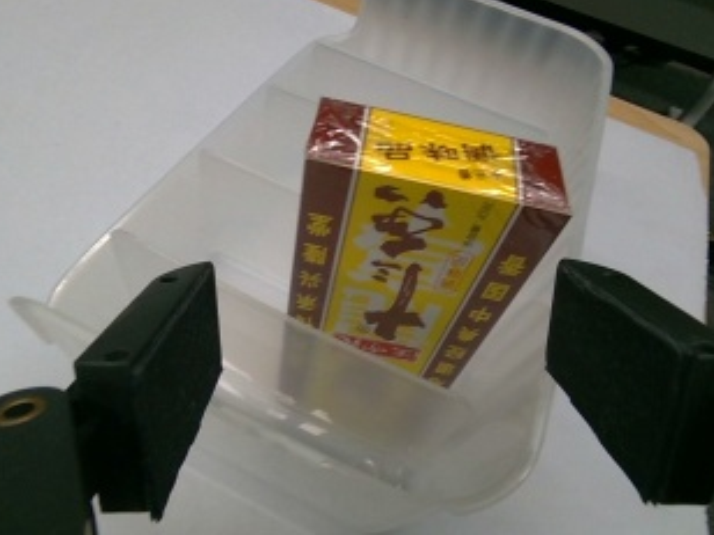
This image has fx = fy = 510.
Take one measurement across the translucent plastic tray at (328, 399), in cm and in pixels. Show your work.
True size ≈ 22.8 cm
Edges: (195, 457), (608, 85)
Size in pixels = √((608 − 195)² + (457 − 85)²) = 556 px
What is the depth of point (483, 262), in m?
0.127
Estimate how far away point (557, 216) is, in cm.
11.3
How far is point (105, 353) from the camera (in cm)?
6.4
